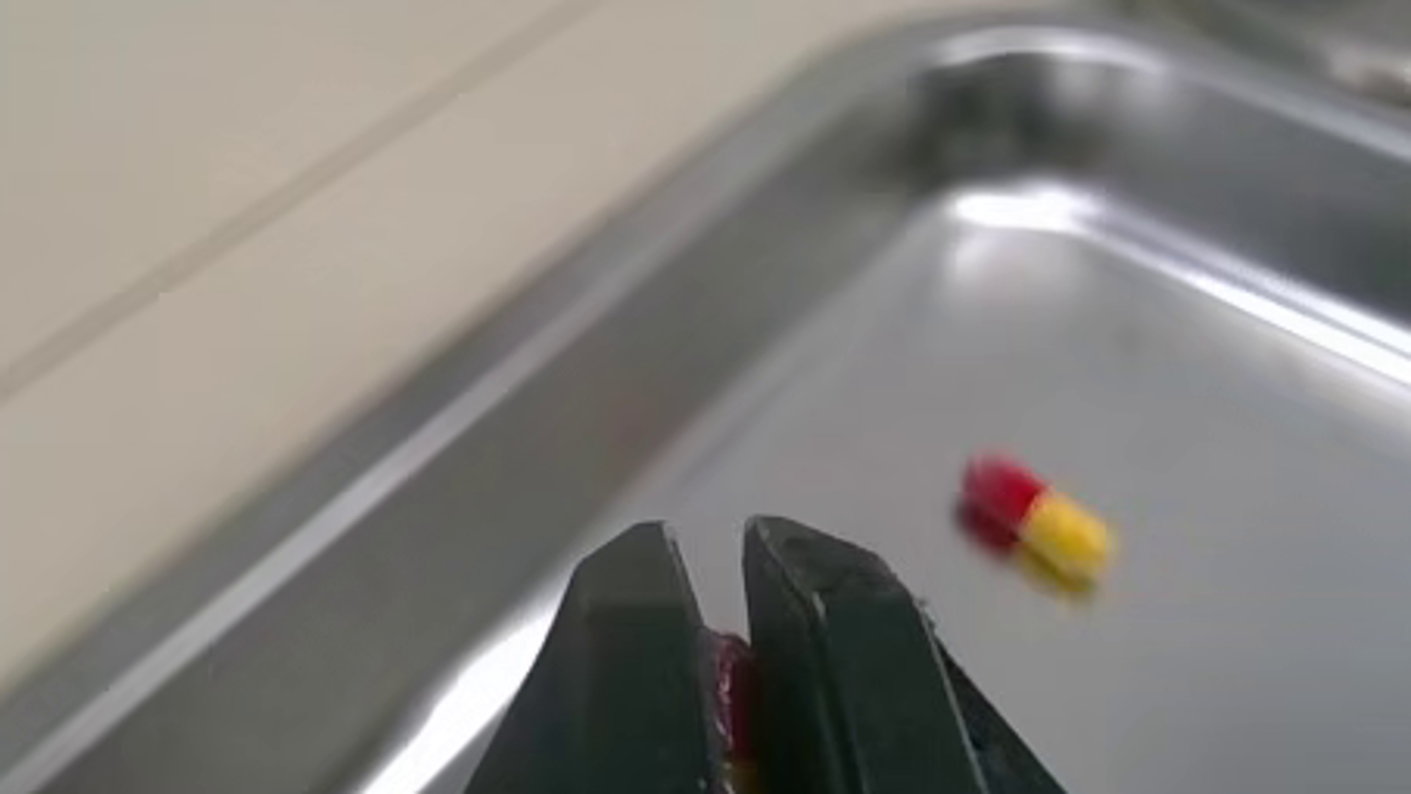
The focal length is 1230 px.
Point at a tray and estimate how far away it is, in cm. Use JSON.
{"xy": [1287, 319], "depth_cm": 18.4}
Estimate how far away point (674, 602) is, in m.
0.082
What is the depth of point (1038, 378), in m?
0.178
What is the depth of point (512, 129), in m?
0.213
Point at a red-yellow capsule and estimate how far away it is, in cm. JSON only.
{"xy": [1004, 496], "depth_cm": 15.6}
